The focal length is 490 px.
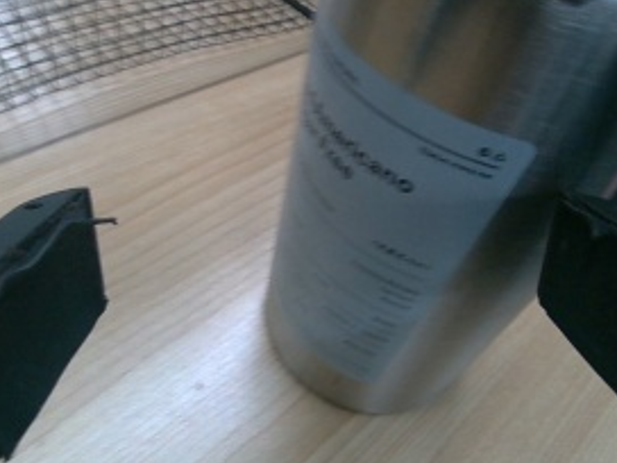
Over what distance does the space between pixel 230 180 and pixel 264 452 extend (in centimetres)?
13.7

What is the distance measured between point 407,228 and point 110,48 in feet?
0.924

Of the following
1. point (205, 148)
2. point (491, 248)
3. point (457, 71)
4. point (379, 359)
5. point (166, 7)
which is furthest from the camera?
point (166, 7)

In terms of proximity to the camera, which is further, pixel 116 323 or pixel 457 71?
pixel 116 323

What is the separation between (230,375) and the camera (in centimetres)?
19.4

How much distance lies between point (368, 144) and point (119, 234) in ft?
0.524

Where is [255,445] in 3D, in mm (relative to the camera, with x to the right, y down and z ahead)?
(-20, 78, 180)

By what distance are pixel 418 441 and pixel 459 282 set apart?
93mm

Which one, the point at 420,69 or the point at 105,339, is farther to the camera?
the point at 105,339

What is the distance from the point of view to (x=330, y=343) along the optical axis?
0.165 meters

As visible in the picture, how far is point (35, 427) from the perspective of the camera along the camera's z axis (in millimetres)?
171

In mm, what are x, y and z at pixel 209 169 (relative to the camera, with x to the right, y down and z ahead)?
(-53, -34, 262)

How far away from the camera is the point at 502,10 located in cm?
7.7

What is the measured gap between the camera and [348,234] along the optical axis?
12.7 cm

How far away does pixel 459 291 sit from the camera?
0.424 feet

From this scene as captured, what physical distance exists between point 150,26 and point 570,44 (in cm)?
32.6

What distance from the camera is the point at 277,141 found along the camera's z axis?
0.285 metres

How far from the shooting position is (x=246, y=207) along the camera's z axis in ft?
0.819

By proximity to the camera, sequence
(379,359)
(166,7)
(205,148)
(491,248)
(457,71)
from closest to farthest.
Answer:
(457,71) < (491,248) < (379,359) < (205,148) < (166,7)

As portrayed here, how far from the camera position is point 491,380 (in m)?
0.212

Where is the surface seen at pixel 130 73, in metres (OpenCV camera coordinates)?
(-0.113, -0.100, 0.303)

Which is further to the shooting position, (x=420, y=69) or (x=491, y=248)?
(x=491, y=248)

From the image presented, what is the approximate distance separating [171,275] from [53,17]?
236 mm
